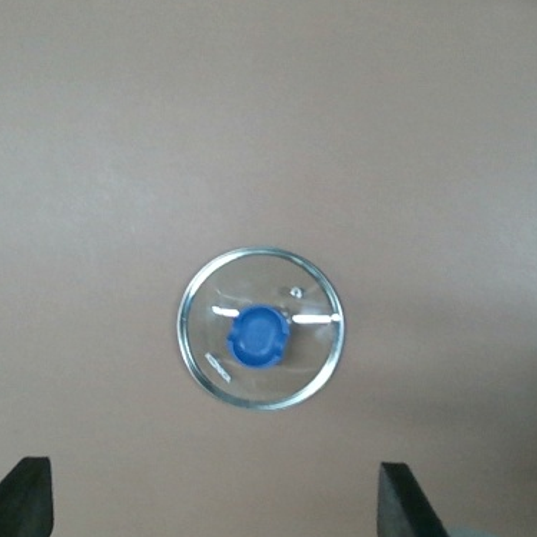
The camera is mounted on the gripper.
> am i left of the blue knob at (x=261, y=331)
yes
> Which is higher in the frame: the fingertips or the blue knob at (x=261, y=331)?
the blue knob at (x=261, y=331)
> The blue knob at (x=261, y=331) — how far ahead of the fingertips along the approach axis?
365 mm
